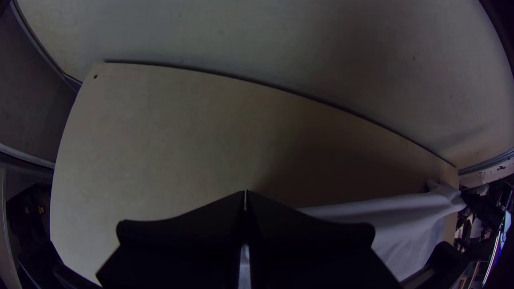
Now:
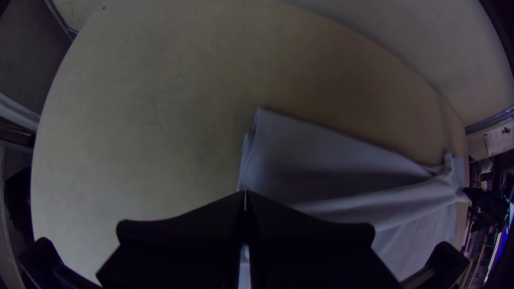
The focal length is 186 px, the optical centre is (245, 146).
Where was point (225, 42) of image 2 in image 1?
[226, 154]
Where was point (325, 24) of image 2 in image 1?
[332, 109]
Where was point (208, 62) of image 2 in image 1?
[209, 182]
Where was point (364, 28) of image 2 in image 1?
[372, 109]
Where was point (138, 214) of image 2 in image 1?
out of view
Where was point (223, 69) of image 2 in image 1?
[223, 191]
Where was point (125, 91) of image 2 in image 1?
[134, 203]
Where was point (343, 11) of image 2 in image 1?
[353, 95]
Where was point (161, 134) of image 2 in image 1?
hidden
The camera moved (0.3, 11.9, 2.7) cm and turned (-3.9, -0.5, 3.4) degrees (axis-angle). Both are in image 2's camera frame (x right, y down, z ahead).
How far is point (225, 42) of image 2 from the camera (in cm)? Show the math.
In image 1: (226, 154)
Lens distortion: too large to triangulate
Depth by eye ≈ 19.1 cm
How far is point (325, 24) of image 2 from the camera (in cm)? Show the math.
In image 1: (332, 109)
Lens distortion: too large to triangulate
Depth by eye ≈ 23.8 cm
